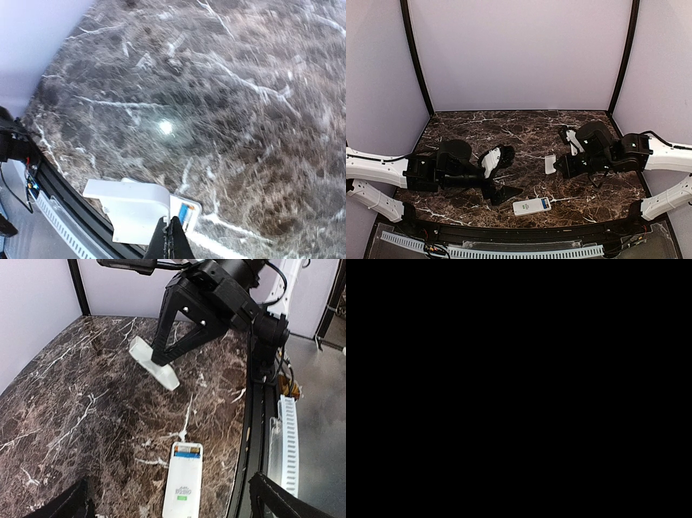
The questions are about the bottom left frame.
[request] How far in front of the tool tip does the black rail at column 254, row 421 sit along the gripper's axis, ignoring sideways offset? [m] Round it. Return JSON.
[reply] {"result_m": 0.23}
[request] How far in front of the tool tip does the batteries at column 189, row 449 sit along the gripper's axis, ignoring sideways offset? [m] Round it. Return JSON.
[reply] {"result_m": 0.18}
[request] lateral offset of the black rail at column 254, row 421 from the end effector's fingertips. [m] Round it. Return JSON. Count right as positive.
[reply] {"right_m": 0.17}
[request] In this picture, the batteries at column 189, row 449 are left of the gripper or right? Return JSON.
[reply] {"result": "right"}
